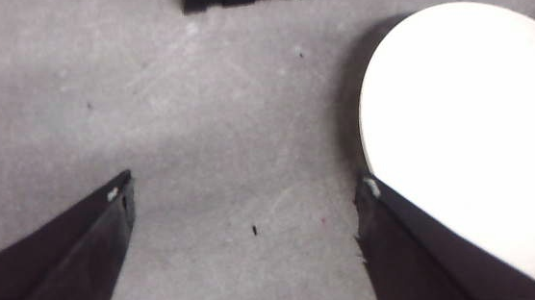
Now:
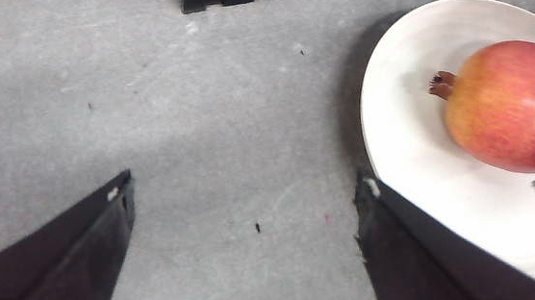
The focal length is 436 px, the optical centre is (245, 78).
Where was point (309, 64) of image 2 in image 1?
[308, 67]
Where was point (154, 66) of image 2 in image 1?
[154, 67]
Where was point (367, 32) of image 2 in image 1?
[366, 36]
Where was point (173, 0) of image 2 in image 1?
[174, 0]
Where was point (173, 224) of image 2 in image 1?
[170, 225]
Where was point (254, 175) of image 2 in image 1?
[252, 177]
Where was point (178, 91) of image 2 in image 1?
[177, 92]
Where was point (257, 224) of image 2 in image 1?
[254, 227]
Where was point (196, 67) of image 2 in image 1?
[196, 68]
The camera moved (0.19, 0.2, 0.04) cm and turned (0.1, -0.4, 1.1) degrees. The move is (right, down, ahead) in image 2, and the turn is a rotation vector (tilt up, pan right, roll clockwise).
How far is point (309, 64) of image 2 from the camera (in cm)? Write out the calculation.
Same point in image 1: (308, 67)
Lens distortion: small
Corrected for the turn = (308, 67) rotated by (-0.1, 0.4, -1.1) degrees = (311, 67)
Disparity in y = 67 − 64 = 3 px, too small to triangulate
Depth by eye ≈ 31.4 cm
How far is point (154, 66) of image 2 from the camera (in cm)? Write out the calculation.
Same point in image 1: (154, 67)
Lens distortion: small
Corrected for the turn = (154, 67) rotated by (-0.1, 0.4, -1.1) degrees = (157, 69)
Disparity in x = 157 − 154 = 3 px, too small to triangulate
Depth by eye ≈ 29.3 cm
